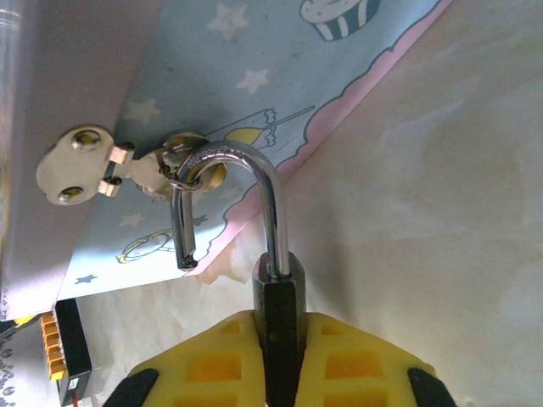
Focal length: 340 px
Query: Quick one: tapping the hasp near (x=181, y=165) to move it nearer the padlock near (x=279, y=309). right or left side, as seen in the image?
Result: Left
Query: To make the padlock near (x=279, y=309) bump the hasp near (x=181, y=165) by a sideways shove, should the shove go leftward or rightward, as the camera sees it?
Result: Leftward
Query: Suppose a haze effect is added that grows stronger toward the top of the picture; which of the padlock near (x=279, y=309) or the hasp near (x=181, y=165) looks hazier?
Result: The hasp
Query: If detections are sorted by top-left-origin y in descending order, which comes first, the padlock near (x=279, y=309) or the hasp near (x=181, y=165)?
Result: The padlock
